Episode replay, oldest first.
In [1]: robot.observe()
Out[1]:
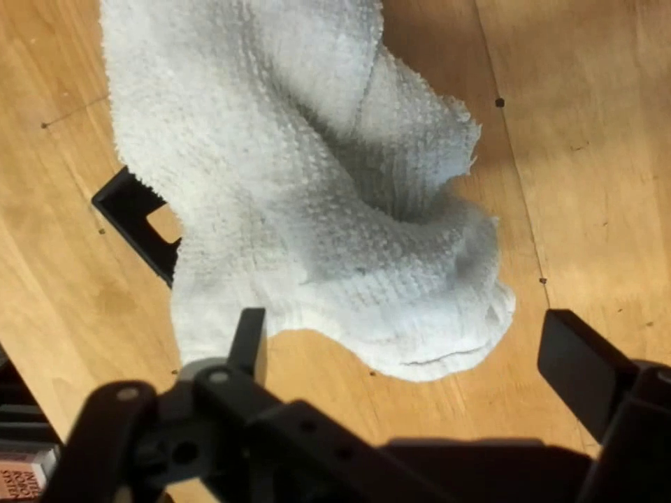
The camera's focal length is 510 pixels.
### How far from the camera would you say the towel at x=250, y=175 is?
Approximately 19.5 centimetres.

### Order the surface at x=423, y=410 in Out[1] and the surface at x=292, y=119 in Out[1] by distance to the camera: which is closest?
Pretty sure it's the surface at x=292, y=119 in Out[1].

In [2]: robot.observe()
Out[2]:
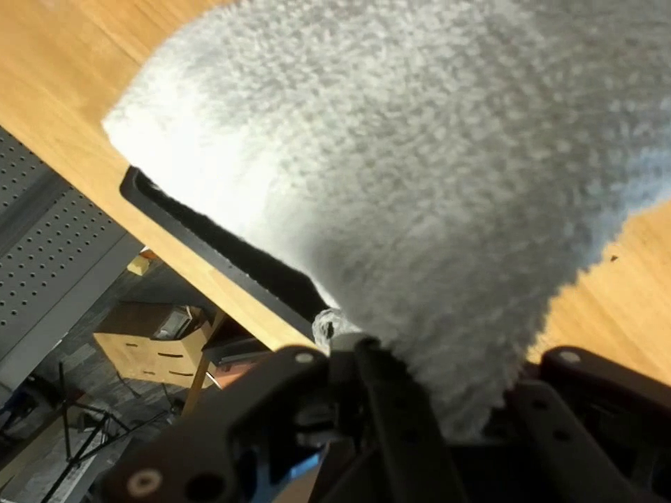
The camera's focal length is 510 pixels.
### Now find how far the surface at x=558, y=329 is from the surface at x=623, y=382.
roughly 27.1 centimetres

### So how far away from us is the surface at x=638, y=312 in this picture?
Looks like 33.9 centimetres.

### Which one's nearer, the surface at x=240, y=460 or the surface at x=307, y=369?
It's the surface at x=240, y=460.

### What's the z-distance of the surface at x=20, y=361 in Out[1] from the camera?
45.2 centimetres from the camera.

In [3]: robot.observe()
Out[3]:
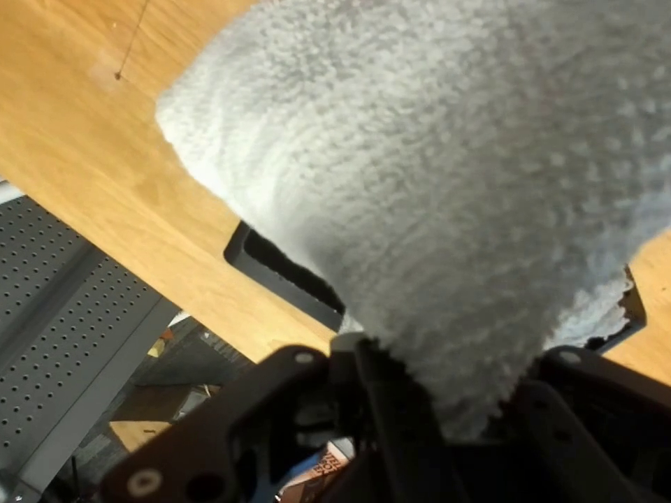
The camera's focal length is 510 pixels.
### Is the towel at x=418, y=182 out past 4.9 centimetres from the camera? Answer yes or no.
yes

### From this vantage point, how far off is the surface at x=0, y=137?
37.7 centimetres from the camera.

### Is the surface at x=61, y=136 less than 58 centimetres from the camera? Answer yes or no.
yes

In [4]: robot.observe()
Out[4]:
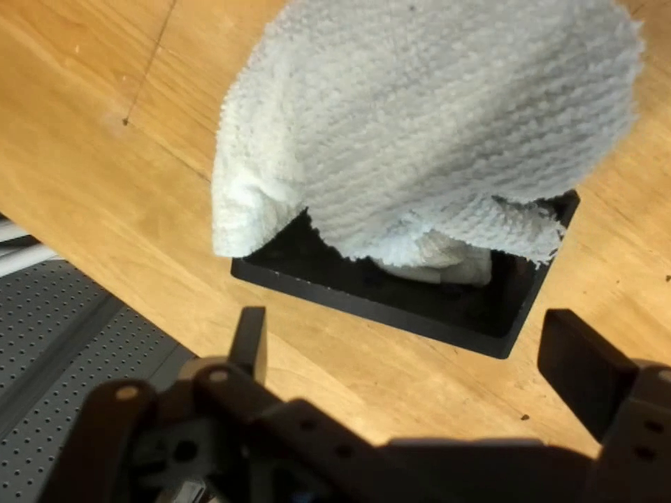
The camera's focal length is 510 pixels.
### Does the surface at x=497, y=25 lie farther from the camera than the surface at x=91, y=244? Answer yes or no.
no

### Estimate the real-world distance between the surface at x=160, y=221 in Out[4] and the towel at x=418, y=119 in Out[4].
I'd say 29.8 centimetres.

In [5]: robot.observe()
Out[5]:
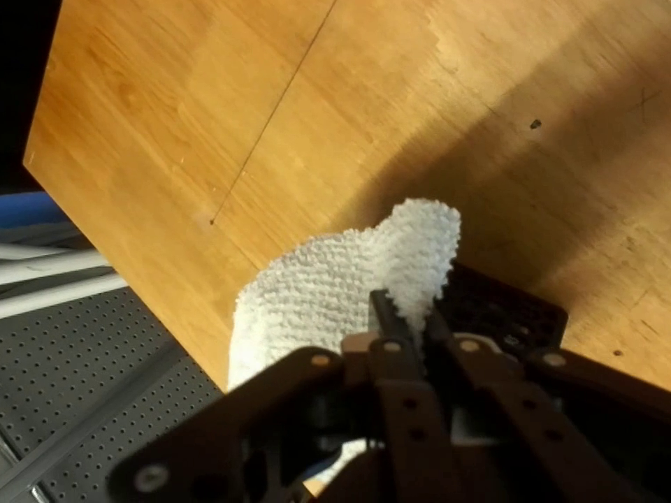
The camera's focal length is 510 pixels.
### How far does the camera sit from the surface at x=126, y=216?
49.3 centimetres or so.

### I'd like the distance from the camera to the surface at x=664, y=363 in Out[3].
I'd estimate 34.0 centimetres.

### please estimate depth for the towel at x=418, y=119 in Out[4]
About 15.3 centimetres from the camera.

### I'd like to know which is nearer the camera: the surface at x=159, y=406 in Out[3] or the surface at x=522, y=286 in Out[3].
It looks like the surface at x=522, y=286 in Out[3] is nearer.

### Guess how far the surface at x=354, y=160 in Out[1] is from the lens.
20.7 centimetres, roughly.

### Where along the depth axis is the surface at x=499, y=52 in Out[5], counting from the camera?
The camera is 29.1 centimetres from the surface at x=499, y=52 in Out[5].

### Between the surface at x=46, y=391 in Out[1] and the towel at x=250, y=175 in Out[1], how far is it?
Around 38.9 centimetres, point to point.

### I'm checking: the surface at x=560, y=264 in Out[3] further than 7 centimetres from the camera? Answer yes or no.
yes

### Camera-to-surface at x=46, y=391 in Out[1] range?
Approximately 46.1 centimetres.

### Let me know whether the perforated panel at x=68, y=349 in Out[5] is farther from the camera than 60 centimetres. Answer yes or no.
yes

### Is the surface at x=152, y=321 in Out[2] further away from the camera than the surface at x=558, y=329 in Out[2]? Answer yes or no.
yes

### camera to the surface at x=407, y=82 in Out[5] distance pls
Roughly 32.0 centimetres from the viewpoint.

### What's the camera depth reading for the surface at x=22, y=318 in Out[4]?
Approximately 98.4 centimetres.

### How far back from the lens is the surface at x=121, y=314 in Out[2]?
Maybe 205.9 centimetres.

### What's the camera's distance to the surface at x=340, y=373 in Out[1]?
The surface at x=340, y=373 in Out[1] sits about 41.7 centimetres away.

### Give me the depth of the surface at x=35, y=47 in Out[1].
That's 34.9 centimetres.

